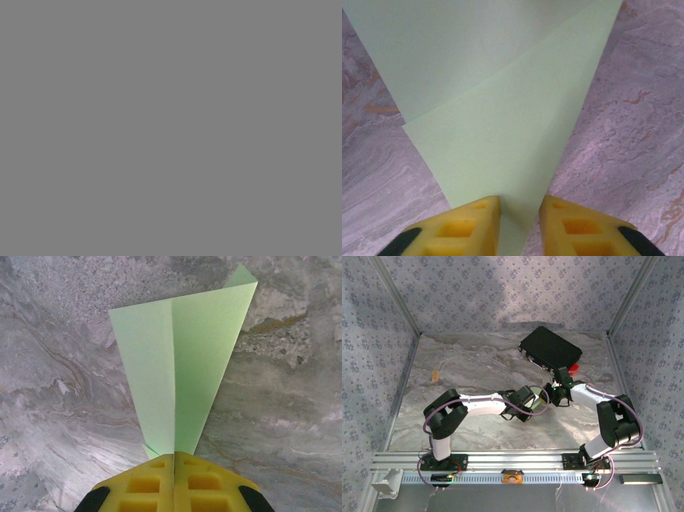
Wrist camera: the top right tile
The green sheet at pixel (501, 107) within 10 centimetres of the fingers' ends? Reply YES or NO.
YES.
